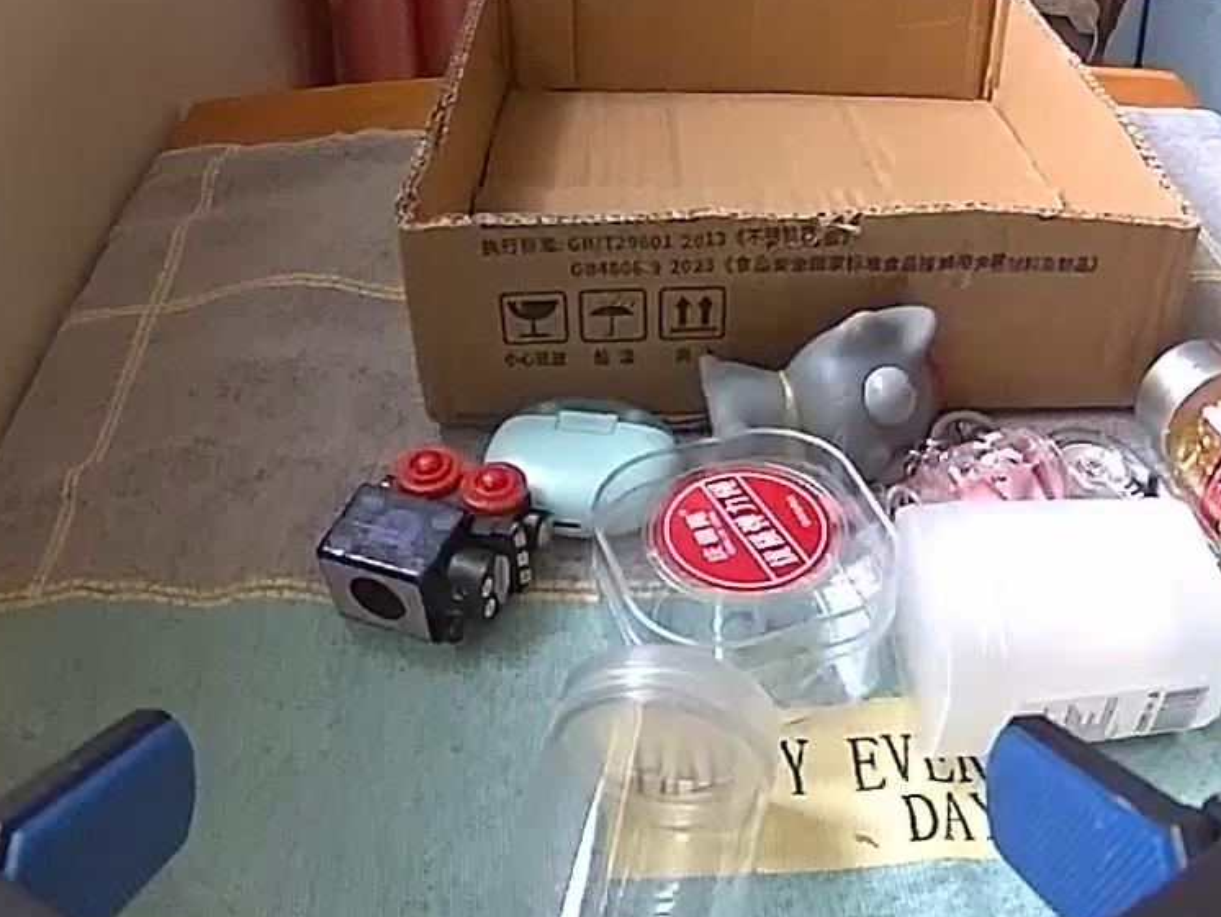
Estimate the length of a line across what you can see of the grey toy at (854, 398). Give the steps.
Real span ≈ 6.8 cm
Edges: (710, 427), (935, 382)
Span in the image = sqrt((935 - 710)^2 + (427 - 382)^2) = 229 px
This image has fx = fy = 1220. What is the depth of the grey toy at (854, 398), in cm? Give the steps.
Distance = focal length * real span / span in the image = 1220 * 6.8 / 229 = 36.2 cm
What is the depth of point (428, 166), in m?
0.385
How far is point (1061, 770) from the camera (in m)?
0.117
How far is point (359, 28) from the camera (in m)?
0.874
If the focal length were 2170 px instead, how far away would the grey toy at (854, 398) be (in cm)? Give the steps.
Distance = focal length * real span / span in the image = 2170 * 6.8 / 229 = 64.4 cm
